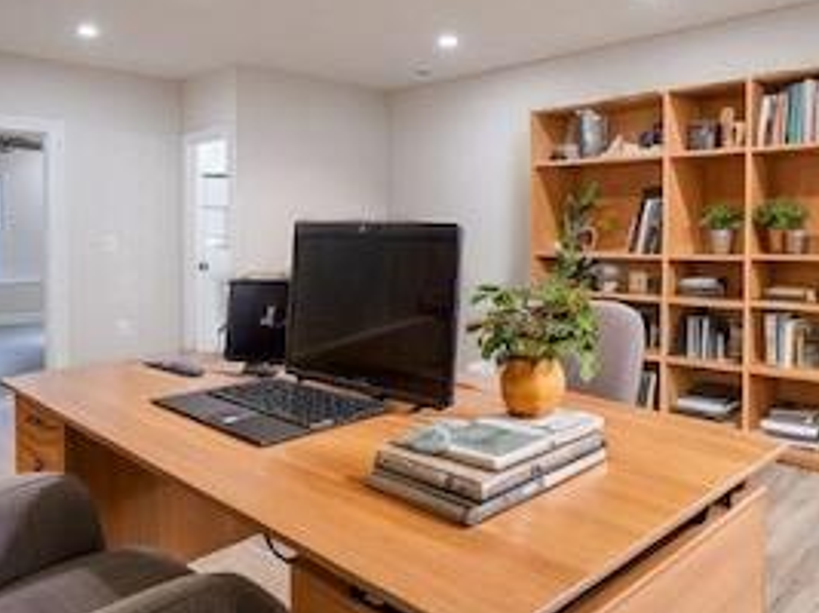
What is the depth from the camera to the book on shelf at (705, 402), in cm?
399.2
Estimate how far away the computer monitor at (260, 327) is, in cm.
221.3
